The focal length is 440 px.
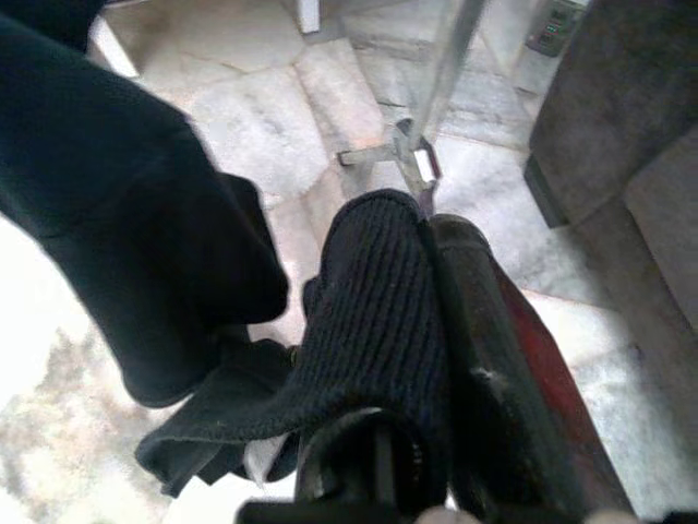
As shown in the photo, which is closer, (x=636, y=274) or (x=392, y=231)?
(x=392, y=231)

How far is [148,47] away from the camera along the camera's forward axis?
35.65 inches

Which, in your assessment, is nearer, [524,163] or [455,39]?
[455,39]

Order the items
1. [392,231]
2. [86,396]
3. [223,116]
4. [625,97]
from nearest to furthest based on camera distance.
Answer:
[392,231]
[625,97]
[86,396]
[223,116]

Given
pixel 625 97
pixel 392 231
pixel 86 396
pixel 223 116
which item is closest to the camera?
pixel 392 231

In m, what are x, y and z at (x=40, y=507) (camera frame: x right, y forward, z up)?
(-0.429, 0.613, -0.355)

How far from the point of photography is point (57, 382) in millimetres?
671

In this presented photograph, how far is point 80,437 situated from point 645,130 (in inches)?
33.48

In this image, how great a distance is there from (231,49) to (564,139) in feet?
2.20

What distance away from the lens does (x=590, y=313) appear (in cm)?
71.8

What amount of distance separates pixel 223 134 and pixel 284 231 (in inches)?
9.37

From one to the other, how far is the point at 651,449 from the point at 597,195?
389 mm

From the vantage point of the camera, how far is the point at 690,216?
1.476 feet

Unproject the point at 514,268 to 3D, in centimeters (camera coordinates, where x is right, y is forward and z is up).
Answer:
(27.9, 74.2, -2.6)

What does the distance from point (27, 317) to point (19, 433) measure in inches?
6.98

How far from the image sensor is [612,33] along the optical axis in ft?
1.67

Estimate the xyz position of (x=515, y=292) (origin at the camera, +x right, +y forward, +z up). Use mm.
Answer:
(27, 71, -6)

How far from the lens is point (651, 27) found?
46.3 cm

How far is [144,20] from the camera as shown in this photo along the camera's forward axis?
0.93 meters

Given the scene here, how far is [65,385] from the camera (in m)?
0.67

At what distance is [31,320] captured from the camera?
70.6cm

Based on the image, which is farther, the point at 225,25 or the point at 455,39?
the point at 225,25

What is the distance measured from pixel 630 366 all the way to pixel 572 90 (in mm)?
435
